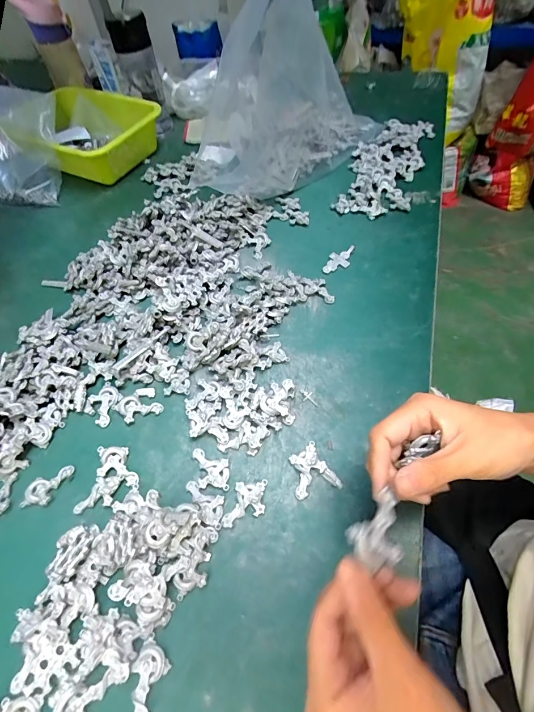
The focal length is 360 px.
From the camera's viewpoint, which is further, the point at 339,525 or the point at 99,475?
the point at 99,475

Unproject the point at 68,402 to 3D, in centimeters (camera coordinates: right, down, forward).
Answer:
(-21.8, 5.1, 39.7)

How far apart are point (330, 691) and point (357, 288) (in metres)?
0.392

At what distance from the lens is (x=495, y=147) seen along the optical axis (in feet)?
5.167

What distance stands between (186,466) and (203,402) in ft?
0.221

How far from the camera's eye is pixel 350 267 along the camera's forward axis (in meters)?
0.482

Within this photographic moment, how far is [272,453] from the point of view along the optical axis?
0.352 m

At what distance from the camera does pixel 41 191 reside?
63.1 cm

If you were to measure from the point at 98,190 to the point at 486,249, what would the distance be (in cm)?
160.3

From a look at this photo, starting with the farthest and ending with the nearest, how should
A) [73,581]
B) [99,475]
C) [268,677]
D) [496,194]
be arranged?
1. [496,194]
2. [99,475]
3. [73,581]
4. [268,677]

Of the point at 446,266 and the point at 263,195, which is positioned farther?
the point at 446,266

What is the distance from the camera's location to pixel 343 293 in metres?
0.458

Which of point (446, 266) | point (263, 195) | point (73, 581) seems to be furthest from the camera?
point (446, 266)

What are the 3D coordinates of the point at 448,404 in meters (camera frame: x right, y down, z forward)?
(0.120, 0.032, 0.240)

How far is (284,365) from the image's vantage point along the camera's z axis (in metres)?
0.405

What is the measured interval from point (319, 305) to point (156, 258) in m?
0.234

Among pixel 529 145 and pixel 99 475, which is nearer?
pixel 99 475

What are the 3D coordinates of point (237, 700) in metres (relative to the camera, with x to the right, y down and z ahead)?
(-0.021, 0.243, 0.254)

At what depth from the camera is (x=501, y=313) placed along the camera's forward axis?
4.569ft

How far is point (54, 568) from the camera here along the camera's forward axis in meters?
0.299

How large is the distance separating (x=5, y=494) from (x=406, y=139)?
2.481 feet

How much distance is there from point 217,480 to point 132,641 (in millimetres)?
131

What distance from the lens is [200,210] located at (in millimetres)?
537
